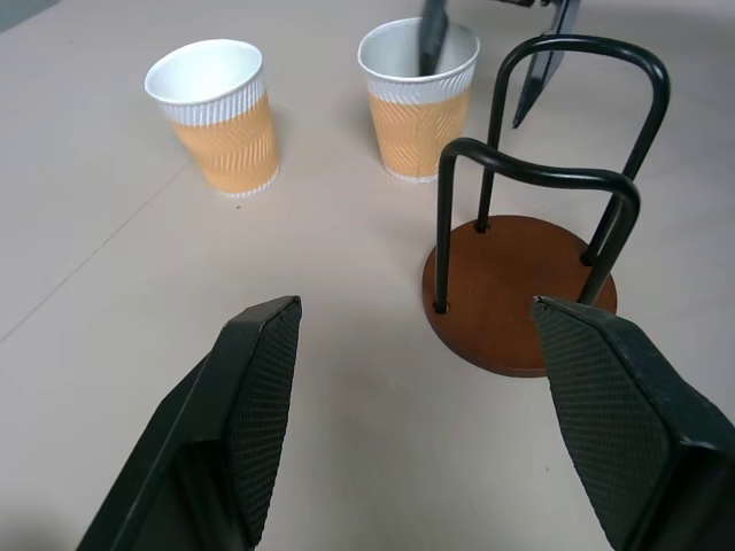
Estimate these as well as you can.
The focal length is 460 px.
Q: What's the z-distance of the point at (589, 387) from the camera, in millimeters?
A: 78
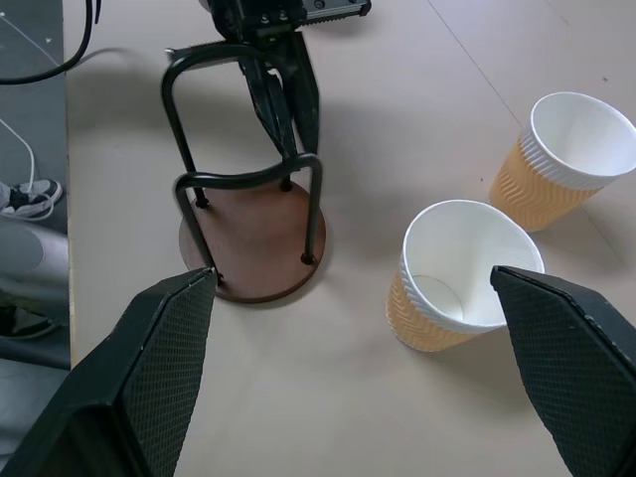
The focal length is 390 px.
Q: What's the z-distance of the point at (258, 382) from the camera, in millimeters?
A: 246
